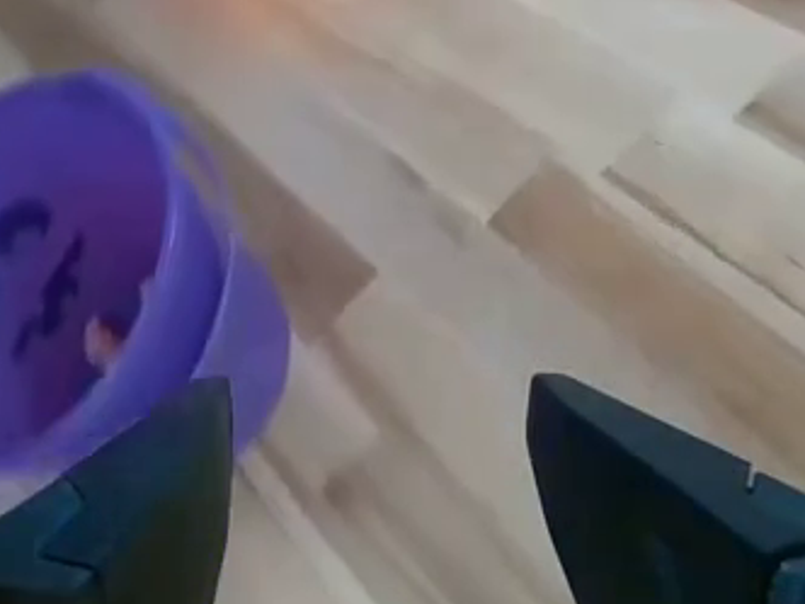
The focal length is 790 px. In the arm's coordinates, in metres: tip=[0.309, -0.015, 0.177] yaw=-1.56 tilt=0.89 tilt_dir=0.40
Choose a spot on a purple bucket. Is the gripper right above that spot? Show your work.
Purple bucket: at (44, 212)
Spot straight below the gripper: (594, 548)
Offset right in the image: about -0.198 m
Offset up in the image: about 0.139 m
Image right, in the arm's axes = (cos(yaw), sin(yaw)) = (cos(-1.56), sin(-1.56)) = (0.011, -1.000)
Image up, in the arm's axes = (-sin(yaw), cos(yaw)) = (1.000, 0.011)
Move = offset right * image right + offset up * image up = -0.198 * (0.011, -1.000) + 0.139 * (1.000, 0.011) = (0.137, 0.200) m
New position = tip + move = (0.309, -0.015) + (0.137, 0.200) = (0.446, 0.185) m
Length of the move = sqrt(0.137^2 + 0.200^2) = 0.242 m
Lined up (within 0.02 m)? 0.242 >= 0.02, so no
